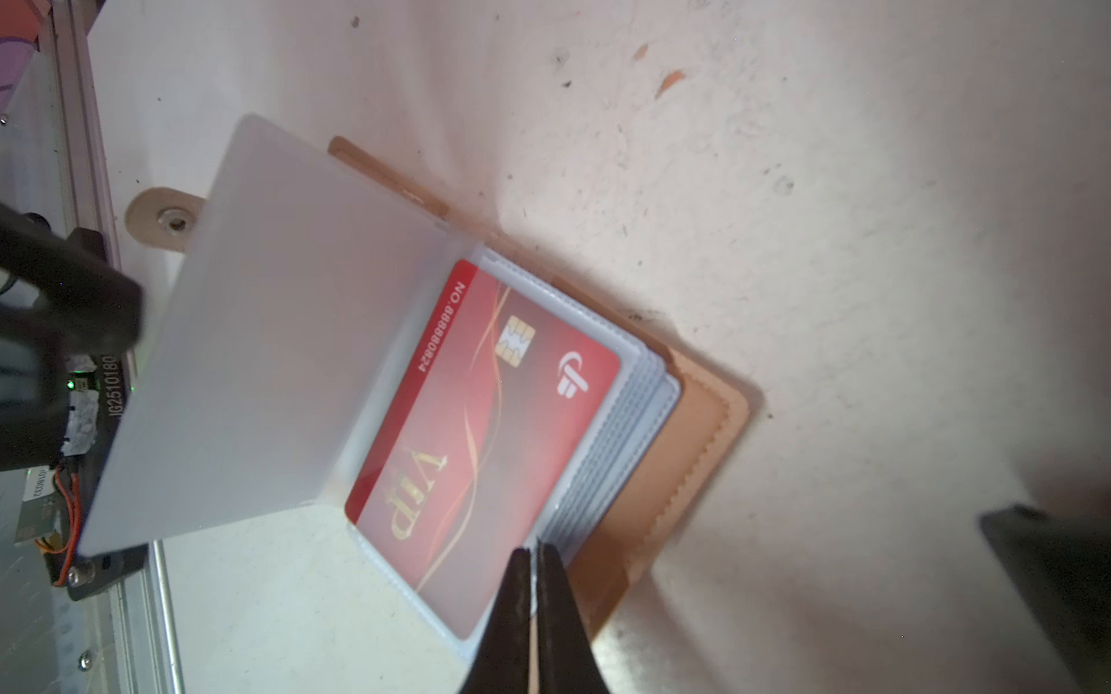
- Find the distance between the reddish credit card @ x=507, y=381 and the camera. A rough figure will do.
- approx. 10 centimetres
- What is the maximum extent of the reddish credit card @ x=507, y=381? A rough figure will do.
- approx. 8 centimetres
